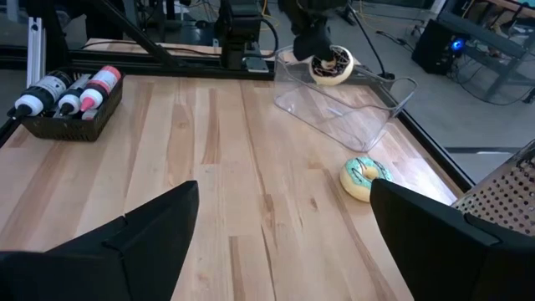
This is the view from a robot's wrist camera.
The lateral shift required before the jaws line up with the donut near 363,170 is 14.2 cm to the right.
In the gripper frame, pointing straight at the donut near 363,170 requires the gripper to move down.
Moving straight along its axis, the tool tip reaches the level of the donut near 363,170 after 29.7 cm.
